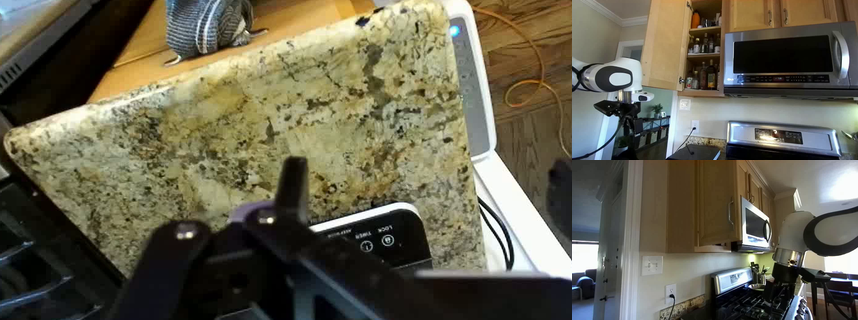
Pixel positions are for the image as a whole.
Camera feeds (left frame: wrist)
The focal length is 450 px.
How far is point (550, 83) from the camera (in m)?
1.596
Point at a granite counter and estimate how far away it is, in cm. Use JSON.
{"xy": [320, 119], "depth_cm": 44.5}
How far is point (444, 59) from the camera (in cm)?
43.0
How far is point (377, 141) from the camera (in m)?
0.472
